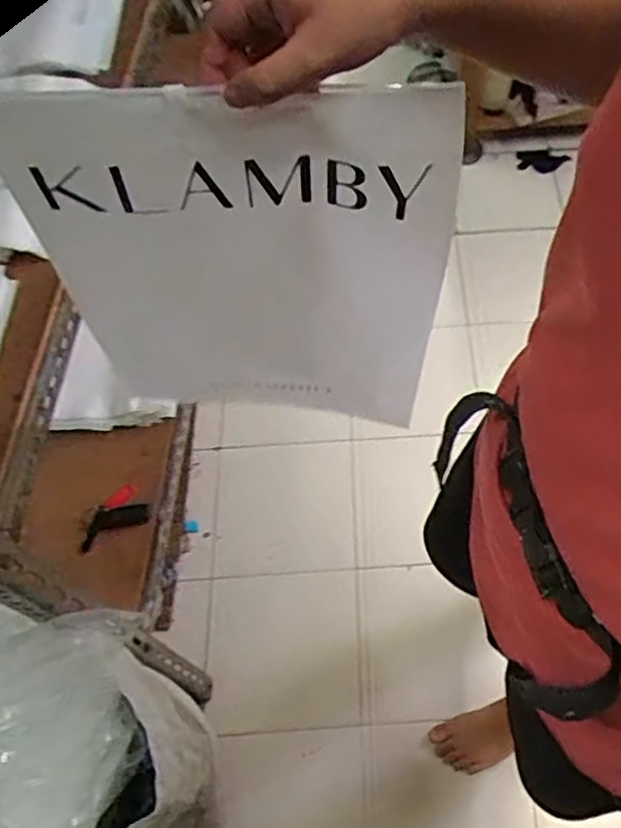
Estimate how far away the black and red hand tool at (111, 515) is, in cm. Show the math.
Opposite edges: (80, 543), (151, 508)
Physical size parallel to the image plane ≈ 12.3 cm
Size in the image = √((151 - 80)² + (543 - 508)²) = 79 px
Focal length ≈ 700 px
Depth = focal length · physical size / size in the image = 700 · 12.3 / 79 = 109.0 cm
